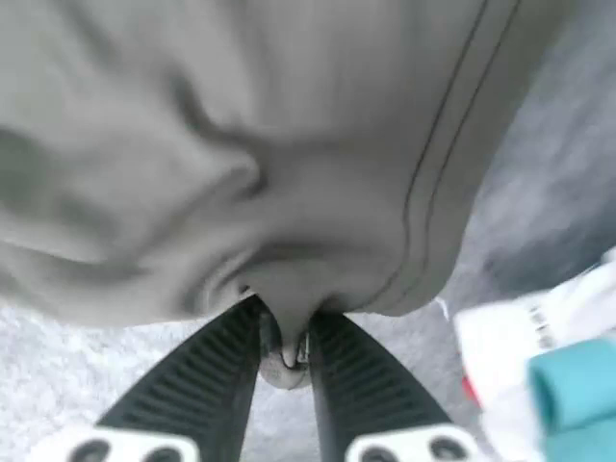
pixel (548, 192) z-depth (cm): 14.0
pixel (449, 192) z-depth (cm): 13.8
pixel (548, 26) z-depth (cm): 11.3
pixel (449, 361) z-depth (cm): 18.2
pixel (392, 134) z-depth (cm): 13.2
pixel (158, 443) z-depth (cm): 7.5
